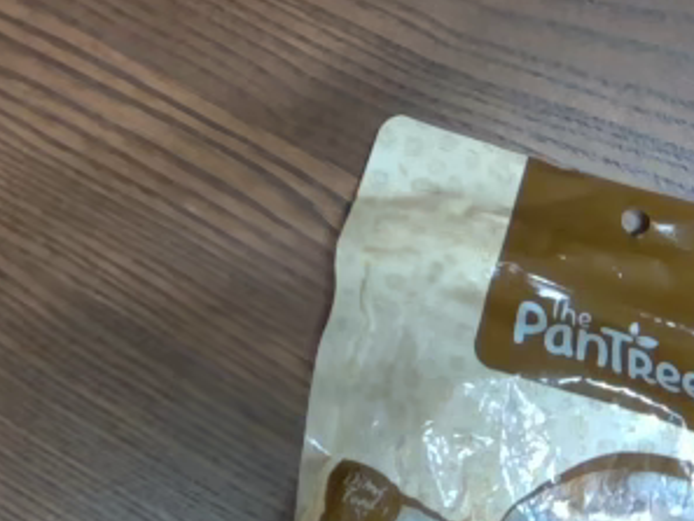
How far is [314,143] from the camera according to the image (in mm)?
228

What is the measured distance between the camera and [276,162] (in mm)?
229

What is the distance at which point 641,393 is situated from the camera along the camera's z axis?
19.7 cm

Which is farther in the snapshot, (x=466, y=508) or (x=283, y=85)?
(x=283, y=85)

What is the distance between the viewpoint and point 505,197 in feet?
0.72

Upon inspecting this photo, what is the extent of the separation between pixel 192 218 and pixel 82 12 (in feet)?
0.24

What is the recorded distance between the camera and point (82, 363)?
0.23 m

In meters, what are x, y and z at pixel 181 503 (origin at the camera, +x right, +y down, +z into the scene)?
(-0.052, 0.076, 0.233)

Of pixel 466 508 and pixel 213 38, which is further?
pixel 213 38

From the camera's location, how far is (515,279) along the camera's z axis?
8.11 inches

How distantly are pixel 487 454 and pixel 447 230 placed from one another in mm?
61

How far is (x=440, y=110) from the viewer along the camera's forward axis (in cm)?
22.5

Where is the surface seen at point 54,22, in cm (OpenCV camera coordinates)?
(-9.1, -7.4, 23.4)

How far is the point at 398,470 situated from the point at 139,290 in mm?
95

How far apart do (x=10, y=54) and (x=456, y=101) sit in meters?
0.14

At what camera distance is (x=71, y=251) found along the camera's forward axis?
23.4 centimetres

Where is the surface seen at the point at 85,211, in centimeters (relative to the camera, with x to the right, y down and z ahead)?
(-8.1, -1.5, 23.4)

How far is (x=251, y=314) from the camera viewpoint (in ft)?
0.76

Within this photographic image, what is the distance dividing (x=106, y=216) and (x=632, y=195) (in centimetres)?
15.7

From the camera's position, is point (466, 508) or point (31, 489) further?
point (31, 489)
